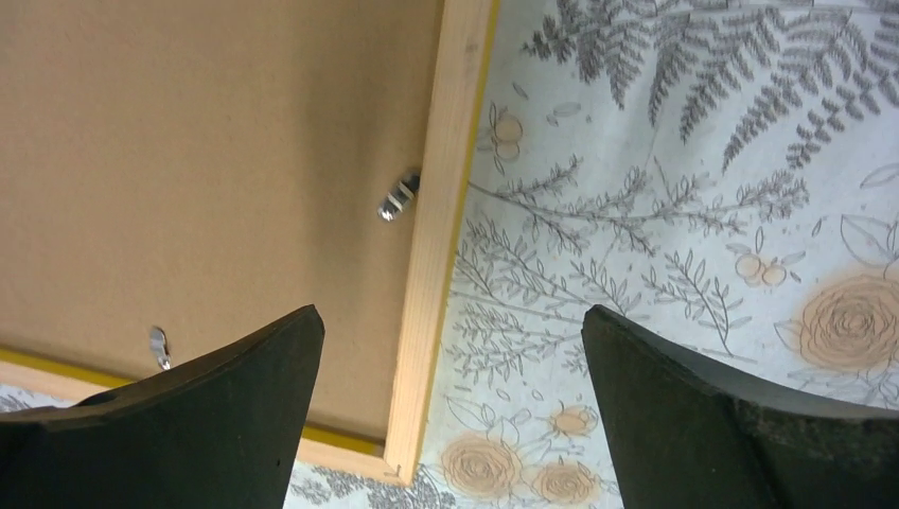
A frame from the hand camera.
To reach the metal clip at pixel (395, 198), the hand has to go left.
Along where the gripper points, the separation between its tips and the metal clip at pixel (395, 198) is 5 cm.
